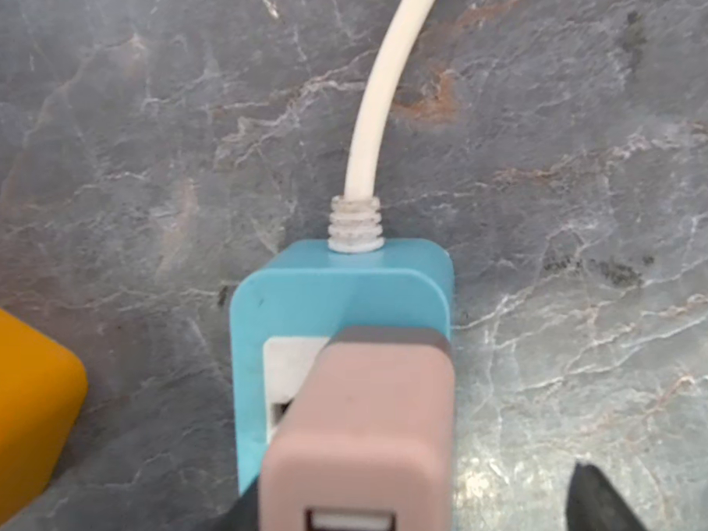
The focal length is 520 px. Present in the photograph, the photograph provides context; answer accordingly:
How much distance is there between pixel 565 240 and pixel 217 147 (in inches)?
3.81

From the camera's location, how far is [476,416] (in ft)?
0.487

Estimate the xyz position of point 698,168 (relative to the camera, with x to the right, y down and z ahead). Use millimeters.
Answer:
(89, -23, 122)

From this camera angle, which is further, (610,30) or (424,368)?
(610,30)

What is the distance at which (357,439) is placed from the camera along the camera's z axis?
0.075m

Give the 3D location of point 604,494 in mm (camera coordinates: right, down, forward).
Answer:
(40, 34, 83)

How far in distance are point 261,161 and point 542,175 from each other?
76 millimetres

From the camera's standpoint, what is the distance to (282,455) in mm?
75

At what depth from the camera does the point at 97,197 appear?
158 millimetres

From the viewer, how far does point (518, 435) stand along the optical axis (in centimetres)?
14.7

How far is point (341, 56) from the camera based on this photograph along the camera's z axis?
136mm

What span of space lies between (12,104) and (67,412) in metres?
0.082

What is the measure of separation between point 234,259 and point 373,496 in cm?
9.3

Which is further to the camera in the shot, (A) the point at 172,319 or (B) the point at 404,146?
(A) the point at 172,319

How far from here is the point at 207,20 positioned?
0.141m

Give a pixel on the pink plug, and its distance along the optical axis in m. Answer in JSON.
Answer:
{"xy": [356, 458], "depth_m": 0.073}

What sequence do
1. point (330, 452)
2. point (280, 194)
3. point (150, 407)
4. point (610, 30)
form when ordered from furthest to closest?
point (150, 407) → point (280, 194) → point (610, 30) → point (330, 452)

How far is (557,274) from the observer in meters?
0.135
